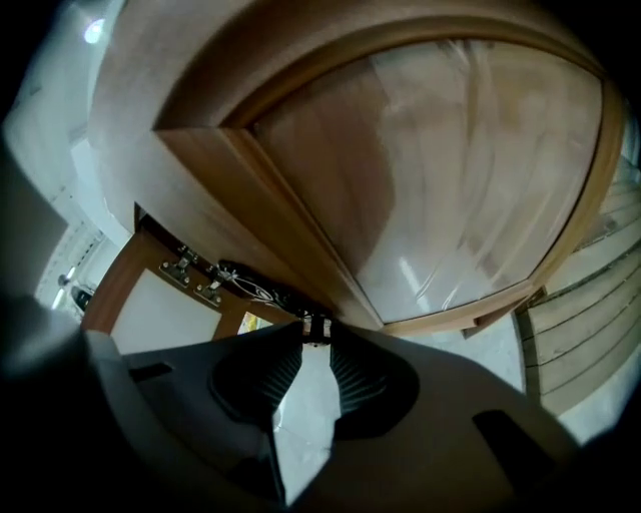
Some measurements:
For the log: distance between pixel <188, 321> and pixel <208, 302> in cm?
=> 5.4
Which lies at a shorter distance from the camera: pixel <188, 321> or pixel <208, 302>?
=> pixel <188, 321>
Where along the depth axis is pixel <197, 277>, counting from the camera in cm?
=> 24.7
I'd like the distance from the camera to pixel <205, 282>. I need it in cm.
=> 25.9
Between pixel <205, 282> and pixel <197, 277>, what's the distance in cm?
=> 1.9
